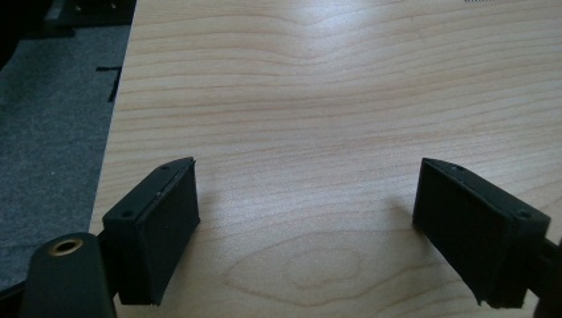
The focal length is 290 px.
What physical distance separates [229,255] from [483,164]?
10.4cm

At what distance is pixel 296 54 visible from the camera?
14.2 cm

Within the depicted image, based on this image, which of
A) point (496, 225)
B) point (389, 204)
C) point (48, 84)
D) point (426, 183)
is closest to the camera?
point (496, 225)

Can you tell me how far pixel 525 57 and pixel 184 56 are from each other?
16.9cm

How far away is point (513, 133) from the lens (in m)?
0.121

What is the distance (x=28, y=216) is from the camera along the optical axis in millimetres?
764

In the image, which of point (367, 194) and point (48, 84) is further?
point (48, 84)

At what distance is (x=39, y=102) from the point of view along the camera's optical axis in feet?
3.094

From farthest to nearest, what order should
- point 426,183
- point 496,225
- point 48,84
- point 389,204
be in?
point 48,84 > point 389,204 > point 426,183 > point 496,225

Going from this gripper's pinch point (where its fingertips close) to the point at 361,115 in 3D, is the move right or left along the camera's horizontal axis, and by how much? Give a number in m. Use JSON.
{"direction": "right", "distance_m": 0.025}

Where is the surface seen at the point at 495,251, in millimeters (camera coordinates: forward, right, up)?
(63, 47, -20)

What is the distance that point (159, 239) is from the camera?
0.069 metres

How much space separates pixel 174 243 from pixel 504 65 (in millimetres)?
166

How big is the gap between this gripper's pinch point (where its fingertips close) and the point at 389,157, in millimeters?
35

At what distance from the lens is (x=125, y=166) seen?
11.5cm

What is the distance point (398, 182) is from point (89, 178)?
92.3cm

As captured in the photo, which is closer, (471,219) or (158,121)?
(471,219)

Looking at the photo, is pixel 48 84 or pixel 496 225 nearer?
pixel 496 225

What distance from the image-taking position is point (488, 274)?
0.212 ft

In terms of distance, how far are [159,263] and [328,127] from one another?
82 mm

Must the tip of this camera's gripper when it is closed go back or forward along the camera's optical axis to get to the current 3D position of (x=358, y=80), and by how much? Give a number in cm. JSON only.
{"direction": "forward", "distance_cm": 2.1}

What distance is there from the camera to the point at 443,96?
0.131 m

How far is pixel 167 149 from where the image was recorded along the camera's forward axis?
118 millimetres

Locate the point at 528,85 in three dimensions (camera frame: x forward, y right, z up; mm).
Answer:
(133, 115, 35)

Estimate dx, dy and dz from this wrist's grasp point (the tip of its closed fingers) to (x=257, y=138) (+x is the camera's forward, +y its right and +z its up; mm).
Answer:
(7, -19, 16)

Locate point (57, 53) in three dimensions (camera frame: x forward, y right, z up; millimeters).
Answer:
(1043, -818, 387)

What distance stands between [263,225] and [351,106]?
0.214ft
